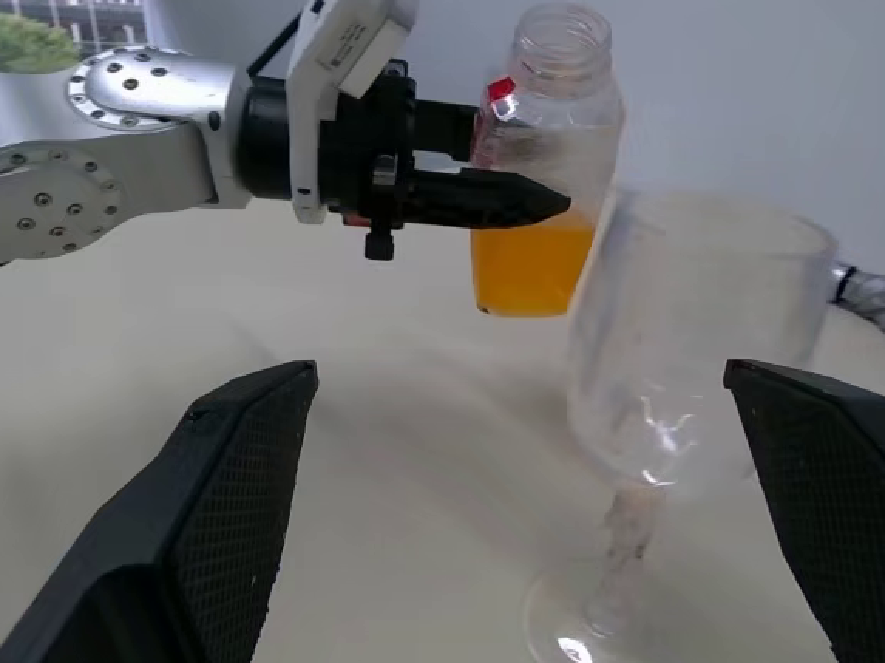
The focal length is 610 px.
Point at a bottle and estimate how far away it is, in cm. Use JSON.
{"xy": [552, 119], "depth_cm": 25.6}
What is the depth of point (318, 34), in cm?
21.9
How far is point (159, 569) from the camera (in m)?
0.057
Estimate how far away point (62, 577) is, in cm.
5.6
